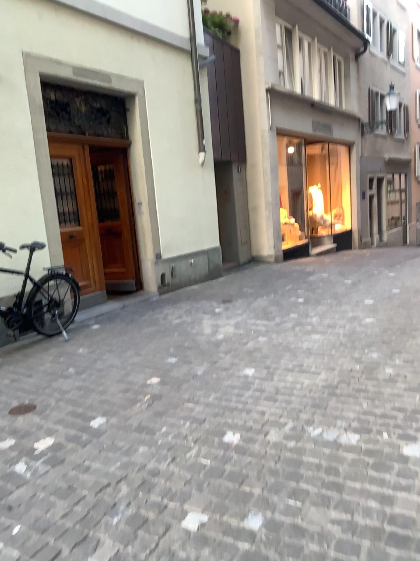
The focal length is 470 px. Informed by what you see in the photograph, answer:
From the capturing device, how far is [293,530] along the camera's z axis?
6.11 feet

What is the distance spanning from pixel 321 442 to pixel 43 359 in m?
2.77

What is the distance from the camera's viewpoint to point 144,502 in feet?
7.06

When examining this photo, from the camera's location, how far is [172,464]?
2441 millimetres

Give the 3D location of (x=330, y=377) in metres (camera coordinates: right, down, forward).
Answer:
(0.88, 0.74, 3.38)

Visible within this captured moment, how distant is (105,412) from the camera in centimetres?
314

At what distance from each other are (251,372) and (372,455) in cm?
142

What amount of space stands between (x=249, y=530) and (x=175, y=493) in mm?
446

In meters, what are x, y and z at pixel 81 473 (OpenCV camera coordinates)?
(-0.67, 1.04, 2.44)

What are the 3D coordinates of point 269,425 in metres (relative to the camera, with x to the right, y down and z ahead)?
(0.36, 0.89, 2.75)

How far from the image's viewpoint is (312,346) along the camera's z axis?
4.14m

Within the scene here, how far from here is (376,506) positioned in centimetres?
195

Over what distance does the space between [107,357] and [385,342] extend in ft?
8.05

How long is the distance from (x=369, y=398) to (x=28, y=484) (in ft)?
6.68

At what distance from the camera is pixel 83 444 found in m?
2.74

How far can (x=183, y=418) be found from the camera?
117 inches

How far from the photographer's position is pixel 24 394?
3.52 m
